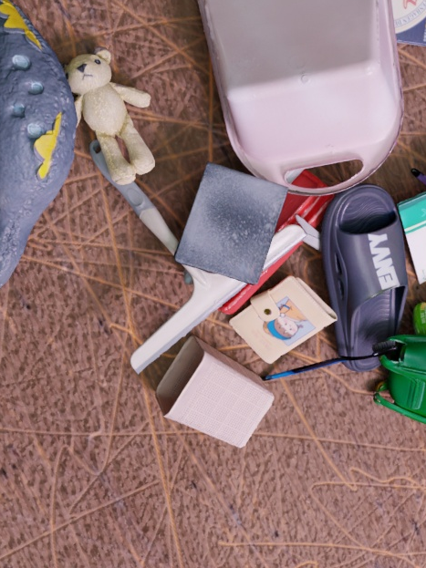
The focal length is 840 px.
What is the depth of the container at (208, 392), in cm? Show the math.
Endpoints: (168, 368), (258, 425)
True size ≈ 13.1 cm
Size in the image = √((258 − 168)² + (425 − 368)²) = 107 px
Distance = focal length × true size ÷ size in the image = 840 × 13.1 ÷ 107 = 102.8 cm
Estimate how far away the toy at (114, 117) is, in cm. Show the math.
Endpoints: (83, 54), (150, 171)
True size ≈ 15.0 cm
Size in the image = √((150 − 83)² + (171 − 54)²) = 135 px
Distance = focal length × true size ÷ size in the image = 840 × 15.0 ÷ 135 = 93.3 cm
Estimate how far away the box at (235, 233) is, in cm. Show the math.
Endpoints: (270, 183), (224, 313)
True size ≈ 16.4 cm
Size in the image = √((270 − 224)² + (313 − 183)²) = 138 px
Distance = focal length × true size ÷ size in the image = 840 × 16.4 ÷ 138 = 99.8 cm
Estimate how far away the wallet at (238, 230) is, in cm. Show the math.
Endpoints: (245, 173), (213, 273)
True size ≈ 11.6 cm
Size in the image = √((245 − 213)² + (273 − 173)²) = 105 px
Distance = focal length × true size ÷ size in the image = 840 × 11.6 ÷ 105 = 92.8 cm
